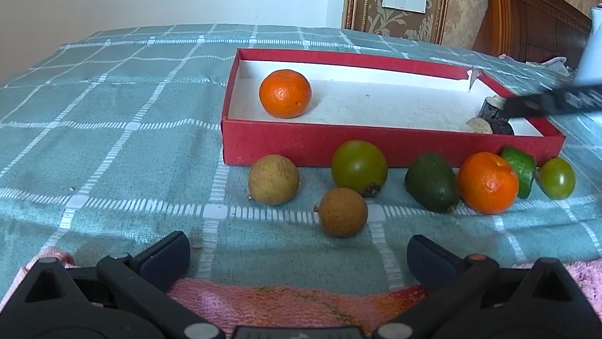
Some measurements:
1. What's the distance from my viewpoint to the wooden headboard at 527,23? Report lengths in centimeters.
108.5 cm
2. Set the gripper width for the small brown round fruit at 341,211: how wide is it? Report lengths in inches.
1.0 in
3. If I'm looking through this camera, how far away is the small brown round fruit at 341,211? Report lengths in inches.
6.4 in
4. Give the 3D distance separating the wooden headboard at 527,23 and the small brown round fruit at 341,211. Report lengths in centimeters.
147.0 cm
